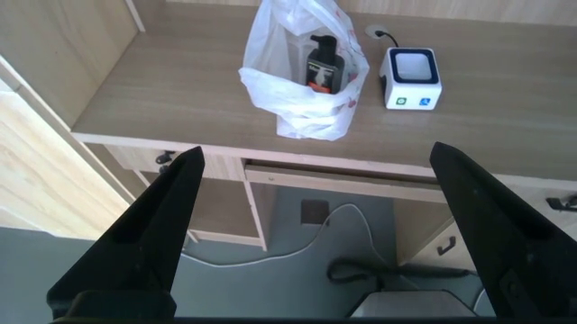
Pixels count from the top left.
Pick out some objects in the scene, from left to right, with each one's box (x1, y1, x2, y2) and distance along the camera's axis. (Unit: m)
- white plastic bag: [239, 0, 369, 140], 0.627 m
- black strap: [326, 258, 477, 292], 1.117 m

